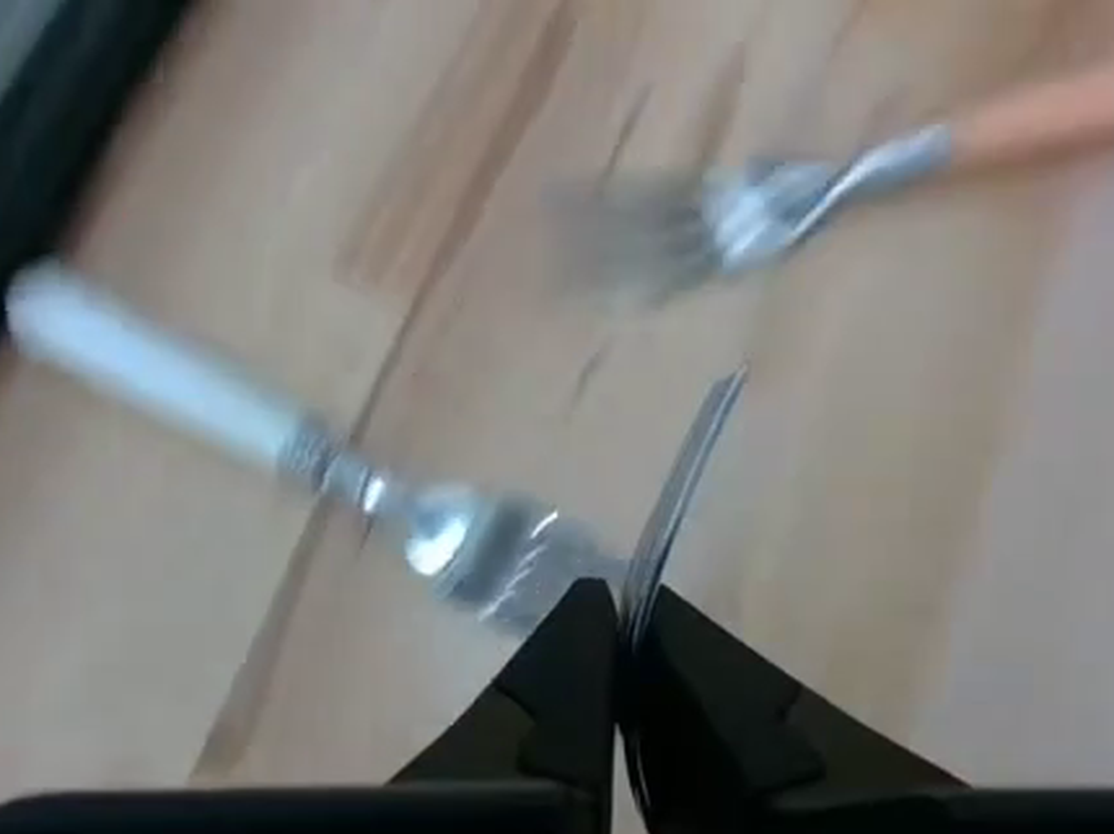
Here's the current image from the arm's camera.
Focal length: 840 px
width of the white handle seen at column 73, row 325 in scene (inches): 0.7
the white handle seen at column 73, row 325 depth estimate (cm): 19.6
